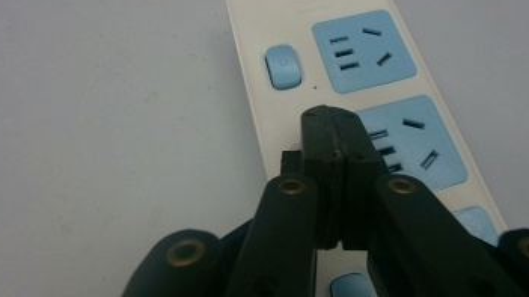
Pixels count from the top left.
**If the fingers spread to 2.7 cm, is the blue switch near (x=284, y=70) narrow enough for them? (yes/no)**
yes

**the spot where the blue switch near (x=284, y=70) is: what camera-relative move (left/right, up/down, forward/back) gets the power strip near (x=327, y=52) there?**
left: 1.7 cm / down: 0.8 cm / back: 0.6 cm

